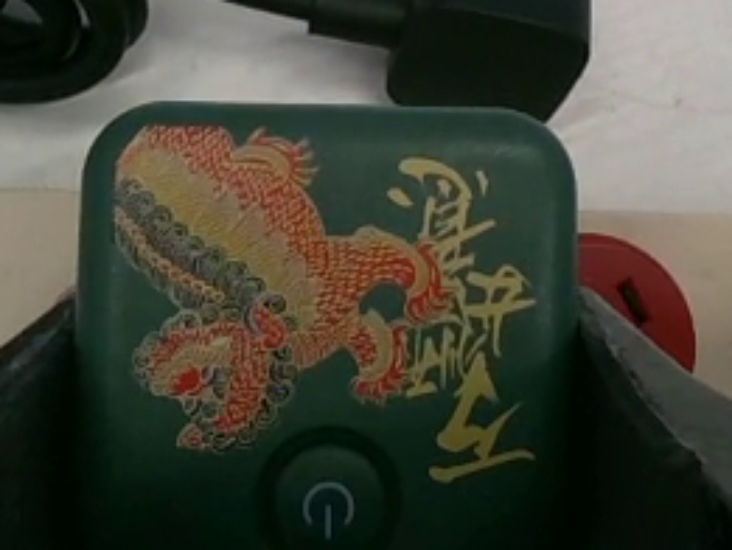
Which is farther away in this picture, the surface at (x=635, y=46) or the surface at (x=553, y=369)?
Answer: surface at (x=635, y=46)
how far away is the surface at (x=553, y=369) from the surface at (x=228, y=517)
Use cm.
Answer: 3.8
Checking: how far is the surface at (x=287, y=478) from my camera right now? Use cm.
Answer: 12.0
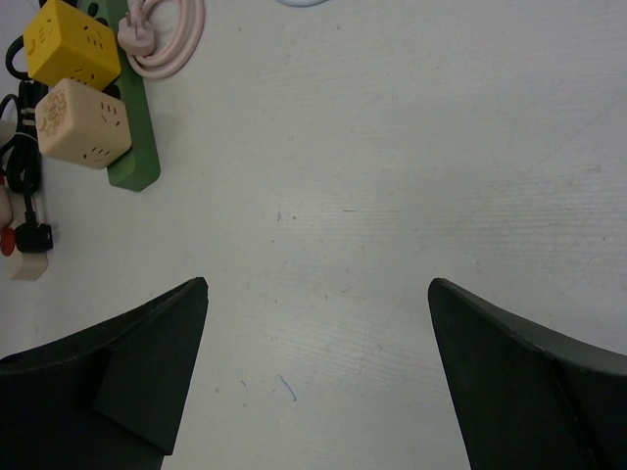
Which is farther away in this picture, the surface at (x=312, y=110) or the surface at (x=440, y=56)?
Answer: surface at (x=312, y=110)
how far away is the surface at (x=372, y=97) from the surface at (x=206, y=356)
Use cm.
Answer: 25.8
Checking: how far is the surface at (x=359, y=253) from my camera right now? Use cm.
Answer: 27.6
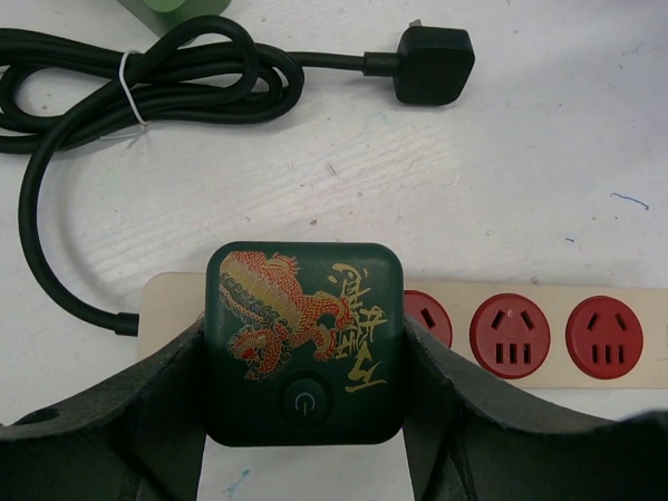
Which is farther away in this picture, the surface at (x=427, y=296) or the surface at (x=480, y=468)?
Answer: surface at (x=427, y=296)
how far away is the surface at (x=69, y=320) from the surface at (x=494, y=477)
Use cm.
Answer: 20.6
Checking: how far is the surface at (x=68, y=49) from my camera right now? Use cm.
Answer: 19.8
